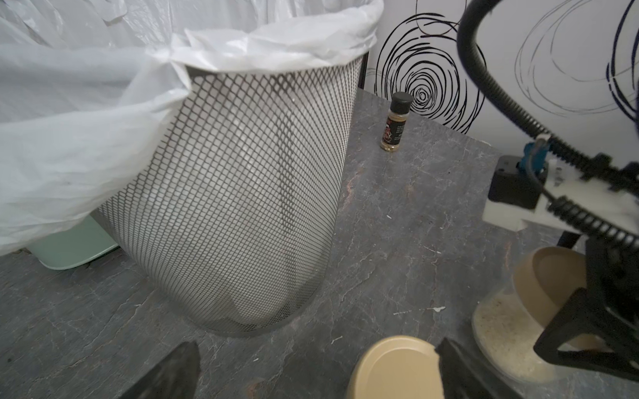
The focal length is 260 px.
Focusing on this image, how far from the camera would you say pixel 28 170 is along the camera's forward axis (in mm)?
89

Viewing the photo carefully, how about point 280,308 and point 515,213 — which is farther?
point 280,308

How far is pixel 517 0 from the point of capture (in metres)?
0.497

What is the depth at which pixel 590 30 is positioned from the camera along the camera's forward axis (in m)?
0.446

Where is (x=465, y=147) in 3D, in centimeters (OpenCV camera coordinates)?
(32.3, -10.7, 57.7)

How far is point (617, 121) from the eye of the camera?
1.530ft

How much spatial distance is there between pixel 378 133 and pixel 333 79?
495 millimetres

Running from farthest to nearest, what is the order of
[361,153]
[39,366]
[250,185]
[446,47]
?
[446,47], [361,153], [39,366], [250,185]

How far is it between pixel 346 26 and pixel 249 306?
22.6 cm

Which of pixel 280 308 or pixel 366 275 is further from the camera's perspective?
pixel 366 275

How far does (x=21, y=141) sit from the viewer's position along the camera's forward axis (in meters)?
0.086

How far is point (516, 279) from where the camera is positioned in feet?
0.792

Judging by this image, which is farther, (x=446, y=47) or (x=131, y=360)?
(x=446, y=47)

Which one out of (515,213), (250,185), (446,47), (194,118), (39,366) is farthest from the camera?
(446,47)

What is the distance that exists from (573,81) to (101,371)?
827 millimetres

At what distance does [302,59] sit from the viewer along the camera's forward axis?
102 millimetres

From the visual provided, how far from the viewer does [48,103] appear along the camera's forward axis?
8.6 centimetres

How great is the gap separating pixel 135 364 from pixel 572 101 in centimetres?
79.4

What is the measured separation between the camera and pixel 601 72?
0.456 metres

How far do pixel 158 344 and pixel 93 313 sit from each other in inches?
3.90

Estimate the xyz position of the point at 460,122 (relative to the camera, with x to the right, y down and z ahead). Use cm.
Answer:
(36.1, -18.4, 66.9)

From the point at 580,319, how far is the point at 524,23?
0.562 metres

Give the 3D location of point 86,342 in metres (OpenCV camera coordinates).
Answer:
(-0.264, 0.151, 0.284)
